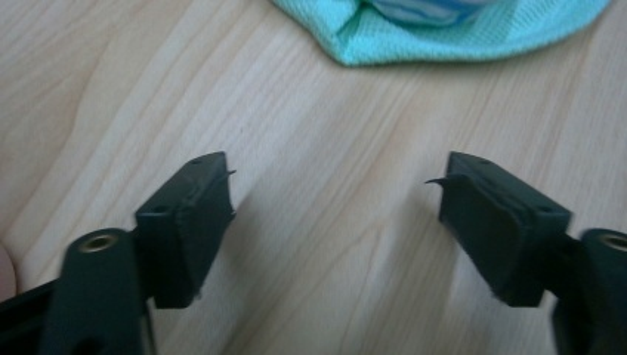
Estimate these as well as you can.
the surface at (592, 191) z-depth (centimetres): 11.1
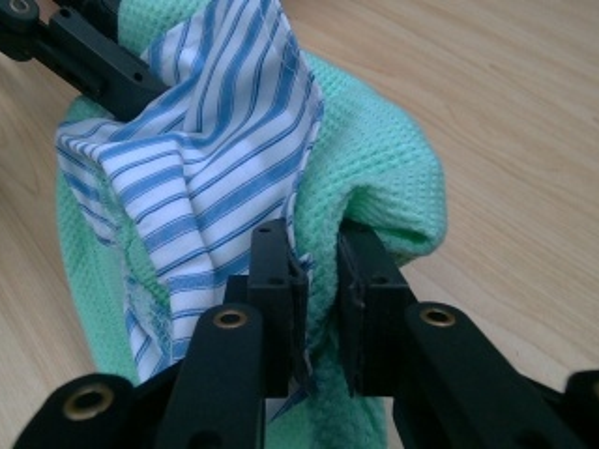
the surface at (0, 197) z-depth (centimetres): 21.4
